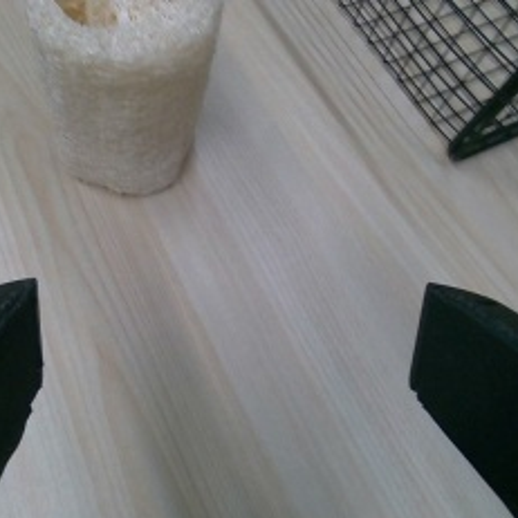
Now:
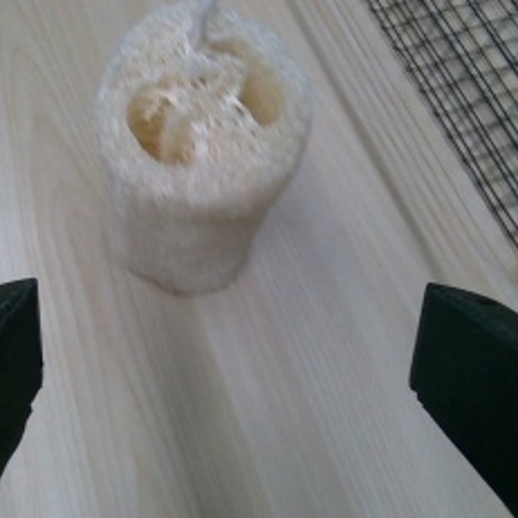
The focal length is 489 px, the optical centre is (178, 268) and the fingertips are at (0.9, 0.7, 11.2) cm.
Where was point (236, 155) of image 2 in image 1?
[154, 17]
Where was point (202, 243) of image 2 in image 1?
[138, 122]
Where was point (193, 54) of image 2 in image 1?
out of view
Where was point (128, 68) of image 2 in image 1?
out of view
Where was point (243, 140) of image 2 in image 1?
[160, 5]
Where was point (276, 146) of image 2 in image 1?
[191, 9]
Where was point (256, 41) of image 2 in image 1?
out of view
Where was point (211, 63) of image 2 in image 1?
out of view
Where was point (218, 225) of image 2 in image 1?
[146, 92]
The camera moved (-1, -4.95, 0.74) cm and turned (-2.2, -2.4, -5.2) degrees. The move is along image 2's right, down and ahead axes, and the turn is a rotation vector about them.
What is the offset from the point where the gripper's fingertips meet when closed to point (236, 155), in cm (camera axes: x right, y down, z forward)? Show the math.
Same point in image 1: (154, 17)
Lens distortion: small
Without the rotation = (154, 17) rotated by (2.2, 2.4, 5.2) degrees = (198, -7)
Disparity in y = -7 - 155 = -162 px
Pixels from centre = -7 - 268 = -275 px
Depth = (focal length * move down - pixels from centre * move ahead) / disparity = (489 * (-4.95) - (-275) * 0.74) / (-162) = (-2420.55 - (-203.5)) / (-162) = -2217.05 / (-162) = 13.7 cm
Right of the camera = (x - centre x) * depth / focal length = (236 - 178) * 13.7 / 489 = 1.6 cm
Down from the camera = (y - centre y) * depth / focal length = (155 - 268) * 13.7 / 489 = -3.2 cm
Offset = (right, down, depth) - fingertips = (1.6, -3.2, 13.7) - (0.9, 0.7, 11.2) = (0.7, -3.9, 2.5) cm
Would closing now pinch that exact spot? no
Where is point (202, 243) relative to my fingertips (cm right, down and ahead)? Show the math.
Same point in image 1: (138, 122)
Lens distortion: small
Without the rotation = (138, 122) rotated by (2.2, 2.4, 5.2) degrees = (173, 99)
Disparity in y = 99 - 243 = -144 px
Pixels from centre = 99 - 268 = -169 px
Depth = (focal length * move down - pixels from centre * move ahead) / disparity = (489 * (-4.95) - (-169) * 0.74) / (-144) = (-2420.55 - (-125.06)) / (-144) = -2295.49 / (-144) = 15.9 cm
Right of the camera = (x - centre x) * depth / focal length = (202 - 178) * 15.9 / 489 = 0.8 cm
Down from the camera = (y - centre y) * depth / focal length = (243 - 268) * 15.9 / 489 = -0.8 cm
Offset = (right, down, depth) - fingertips = (0.8, -0.8, 15.9) - (0.9, 0.7, 11.2) = (-0.1, -1.5, 4.7) cm
Would closing now pinch that exact spot? no
